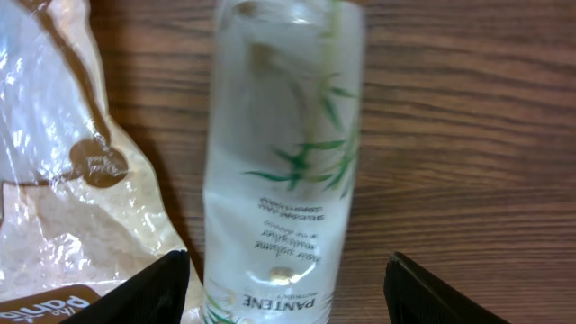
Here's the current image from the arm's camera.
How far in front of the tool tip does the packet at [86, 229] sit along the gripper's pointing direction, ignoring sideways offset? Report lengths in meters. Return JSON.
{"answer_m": 0.047}
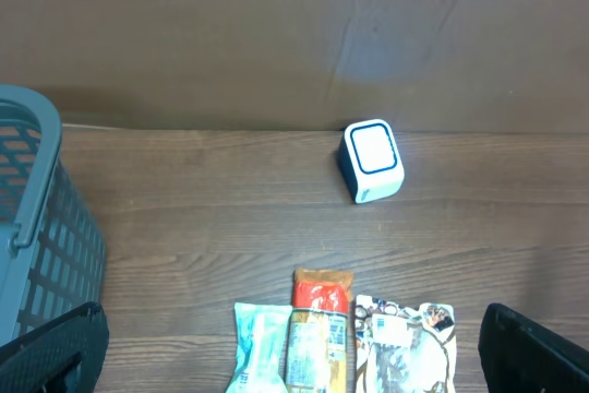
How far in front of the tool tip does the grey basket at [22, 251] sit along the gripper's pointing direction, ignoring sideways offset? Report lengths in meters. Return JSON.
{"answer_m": 0.176}
